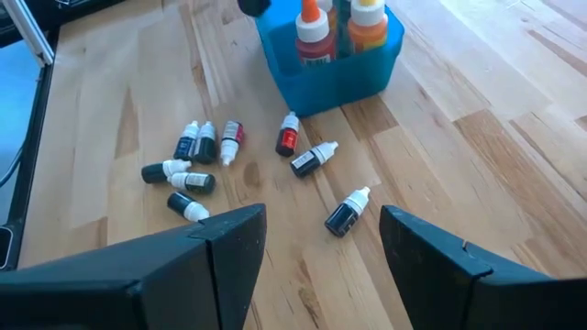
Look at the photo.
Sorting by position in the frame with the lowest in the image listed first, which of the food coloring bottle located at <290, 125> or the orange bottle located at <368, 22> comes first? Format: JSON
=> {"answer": "the food coloring bottle"}
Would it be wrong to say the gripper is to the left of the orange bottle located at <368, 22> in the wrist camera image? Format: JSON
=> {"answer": "no"}
